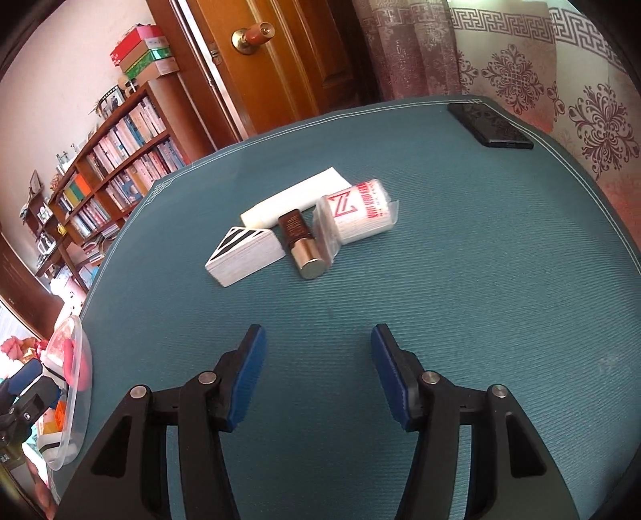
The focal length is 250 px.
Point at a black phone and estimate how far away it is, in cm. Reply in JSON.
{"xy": [492, 131], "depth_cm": 21.5}
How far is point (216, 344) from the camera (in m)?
0.16
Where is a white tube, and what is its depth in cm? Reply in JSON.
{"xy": [303, 194], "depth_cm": 21.1}
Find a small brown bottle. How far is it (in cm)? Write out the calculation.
Pixel: (299, 239)
Edge pixels: (290, 250), (314, 239)
Size in pixels = √((314 - 290)² + (250 - 239)²) = 26 px
Actual size ≈ 1.9 cm
Depth = focal length × actual size / size in pixels = 250 × 1.9 / 26 = 18.3 cm
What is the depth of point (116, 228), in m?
1.28
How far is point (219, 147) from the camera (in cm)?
110.2
